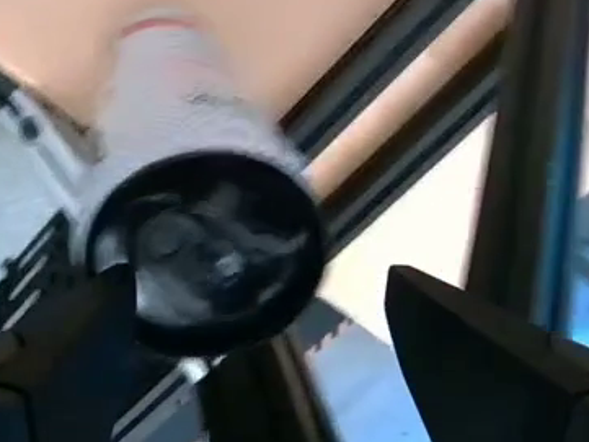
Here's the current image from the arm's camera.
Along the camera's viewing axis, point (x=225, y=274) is 4.8 in out.
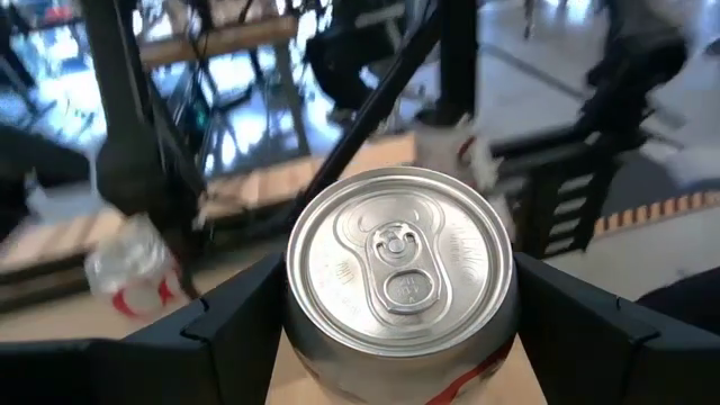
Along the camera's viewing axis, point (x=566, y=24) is 114.9 in out.
